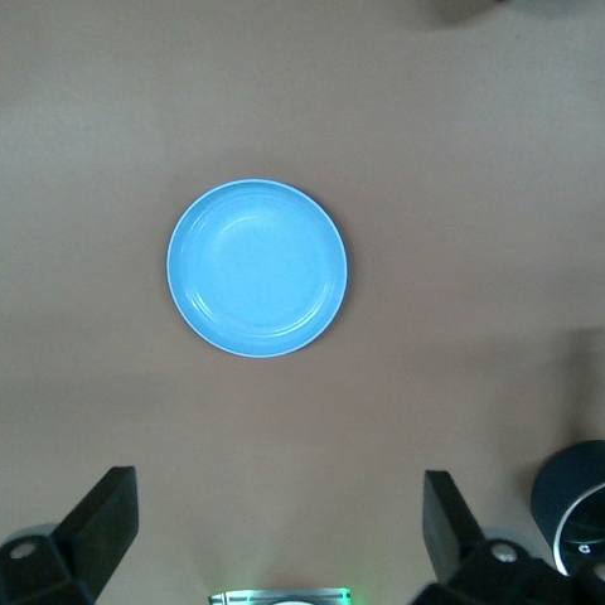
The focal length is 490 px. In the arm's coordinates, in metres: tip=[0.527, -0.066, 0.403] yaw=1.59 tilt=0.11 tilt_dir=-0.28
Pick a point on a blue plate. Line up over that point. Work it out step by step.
Blue plate: pixel (257, 267)
Spot straight below the gripper: (315, 278)
Offset right in the image ~ -0.066 m
Offset up in the image ~ 0.012 m
Image right, in the arm's axes = (cos(yaw), sin(yaw)) = (cos(1.59), sin(1.59)) = (-0.019, 1.000)
Image up, in the arm's axes = (-sin(yaw), cos(yaw)) = (-1.000, -0.019)
Move = offset right * image right + offset up * image up = -0.066 * (-0.019, 1.000) + 0.012 * (-1.000, -0.019) = (-0.011, -0.066) m
Goal = tip + move = (0.527, -0.066) + (-0.011, -0.066) = (0.516, -0.132) m
Distance to move = sqrt((-0.011)**2 + (-0.066)**2) = 0.067 m
Lined up to begin with (within 0.02 m)? 0.067 >= 0.02, so no
